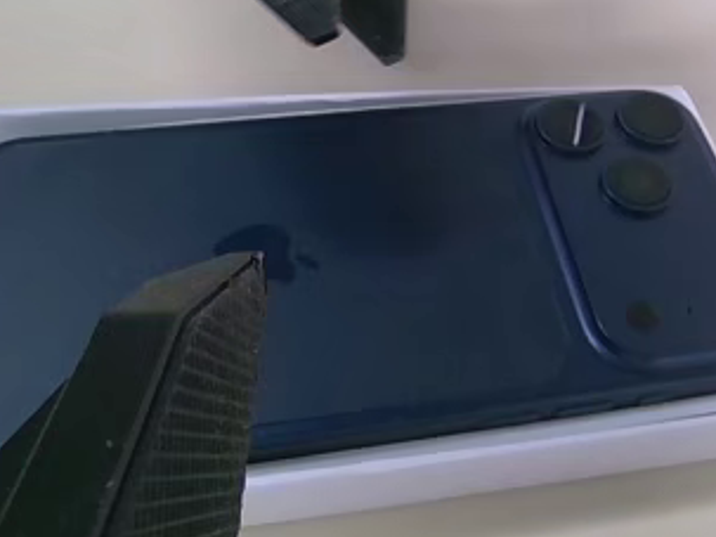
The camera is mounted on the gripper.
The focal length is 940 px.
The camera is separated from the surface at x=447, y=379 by 0.16 meters.
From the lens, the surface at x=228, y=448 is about 0.09 meters away.
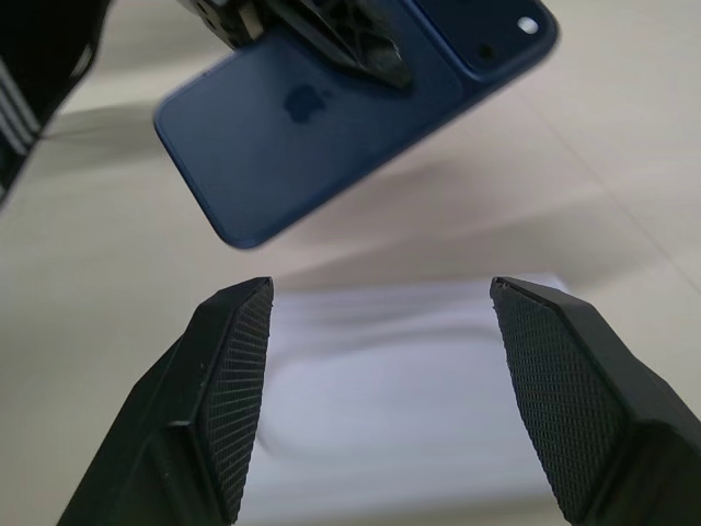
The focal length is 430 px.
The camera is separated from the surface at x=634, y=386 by 0.06 meters.
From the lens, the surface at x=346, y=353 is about 0.20 meters away.
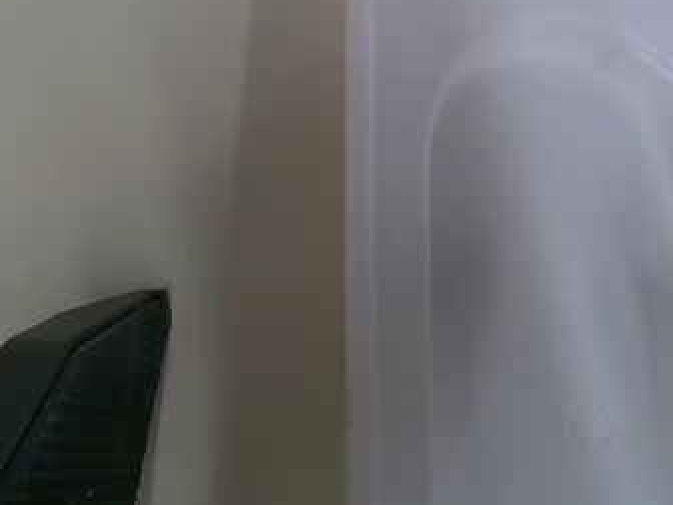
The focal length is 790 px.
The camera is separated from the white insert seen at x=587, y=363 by 0.12 meters.
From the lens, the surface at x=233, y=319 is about 0.10 meters away.
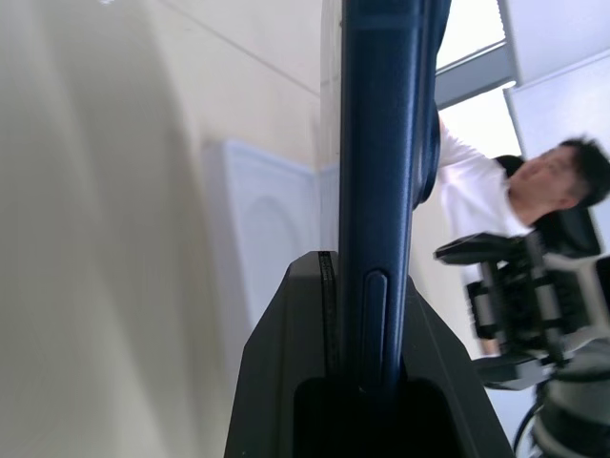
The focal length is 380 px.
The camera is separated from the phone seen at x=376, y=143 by 0.05 meters.
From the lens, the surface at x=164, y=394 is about 0.15 meters away.
